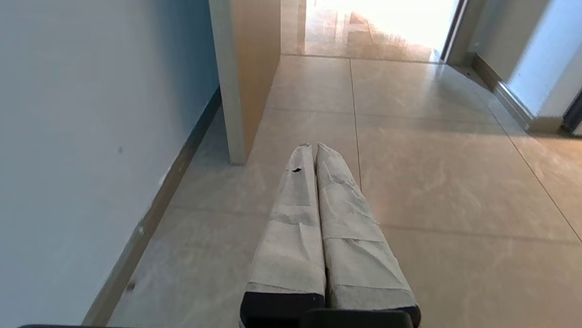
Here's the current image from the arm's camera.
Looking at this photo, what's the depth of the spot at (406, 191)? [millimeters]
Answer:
1074
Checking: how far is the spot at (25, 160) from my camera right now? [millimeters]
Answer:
487
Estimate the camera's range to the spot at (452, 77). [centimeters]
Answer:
173.9
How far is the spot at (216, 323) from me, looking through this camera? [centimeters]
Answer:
72.7
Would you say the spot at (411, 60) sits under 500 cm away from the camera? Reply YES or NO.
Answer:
YES
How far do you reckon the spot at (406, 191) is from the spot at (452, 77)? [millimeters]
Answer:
985
